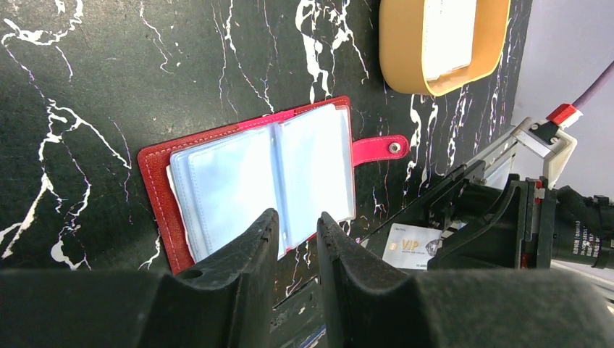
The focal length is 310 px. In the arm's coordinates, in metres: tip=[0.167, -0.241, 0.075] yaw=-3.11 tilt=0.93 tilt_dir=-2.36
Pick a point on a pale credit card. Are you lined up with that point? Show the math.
Pale credit card: pixel (412, 244)
Spot straight below the gripper: (236, 188)
Gap right in the image ≈ 0.239 m
Gap up in the image ≈ -0.130 m
Image right, in the arm's axes = (cos(yaw), sin(yaw)) = (cos(-3.11), sin(-3.11)) = (-1.000, -0.032)
Image up, in the arm's axes = (-sin(yaw), cos(yaw)) = (0.032, -1.000)
Move = gap right · image right + gap up · image up = 0.239 · (-1.000, -0.032) + (-0.130) · (0.032, -1.000) = (-0.243, 0.122) m
Target = tip + move = (0.167, -0.241) + (-0.243, 0.122) = (-0.076, -0.119) m
Distance to move = √((-0.243)² + 0.122²) = 0.272 m
Lined up (within 0.02 m)? 0.272 ≥ 0.02, so no
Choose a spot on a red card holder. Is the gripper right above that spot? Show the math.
Red card holder: pixel (382, 148)
Spot straight below the gripper: (236, 188)
Gap right in the image ≈ 0.144 m
Gap up in the image ≈ 0.004 m
Image right, in the arm's axes = (cos(yaw), sin(yaw)) = (cos(-3.11), sin(-3.11)) = (-1.000, -0.032)
Image up, in the arm's axes = (-sin(yaw), cos(yaw)) = (0.032, -1.000)
Move = gap right · image right + gap up · image up = 0.144 · (-1.000, -0.032) + 0.004 · (0.032, -1.000) = (-0.144, -0.009) m
Target = tip + move = (0.167, -0.241) + (-0.144, -0.009) = (0.023, -0.250) m
Distance to move = √((-0.144)² + (-0.009)²) = 0.144 m
Lined up (within 0.02 m)? 0.144 ≥ 0.02, so no
